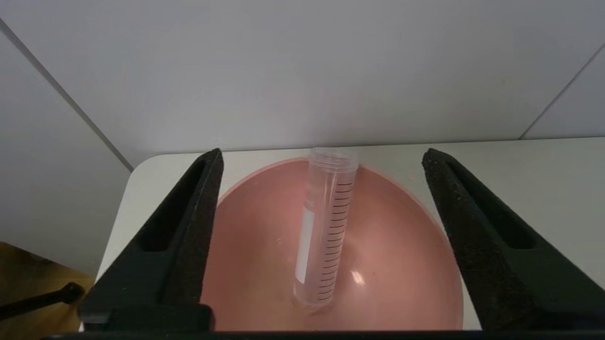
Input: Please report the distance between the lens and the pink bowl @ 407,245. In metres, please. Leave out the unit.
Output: 0.196
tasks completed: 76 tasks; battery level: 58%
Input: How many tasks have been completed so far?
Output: So far, 76 tasks have been completed.
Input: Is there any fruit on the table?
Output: No, there isn't.
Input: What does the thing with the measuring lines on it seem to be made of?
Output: It seems to be made of clear plastic.
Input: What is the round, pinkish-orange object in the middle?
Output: A bowl or plate.
